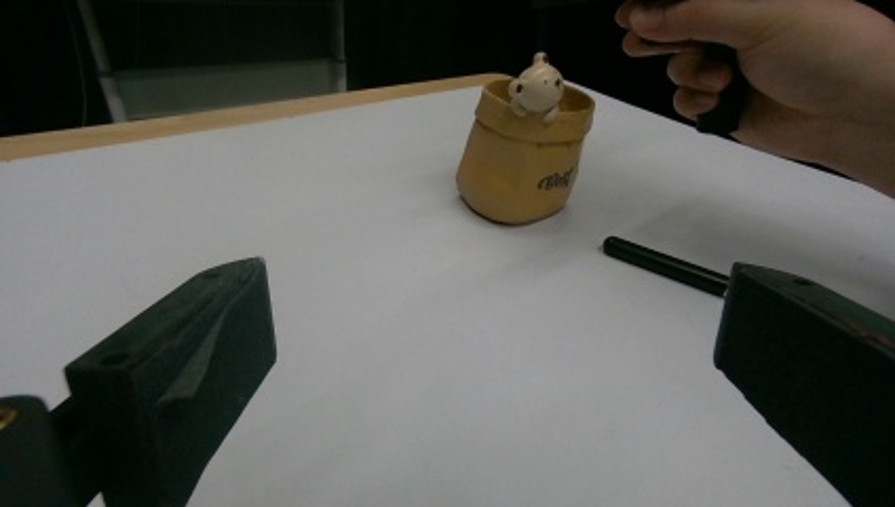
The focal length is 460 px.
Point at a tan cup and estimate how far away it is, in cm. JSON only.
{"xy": [518, 172], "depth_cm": 28.5}
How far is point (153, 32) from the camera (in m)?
1.343
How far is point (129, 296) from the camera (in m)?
0.217
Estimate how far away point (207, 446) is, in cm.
6.8
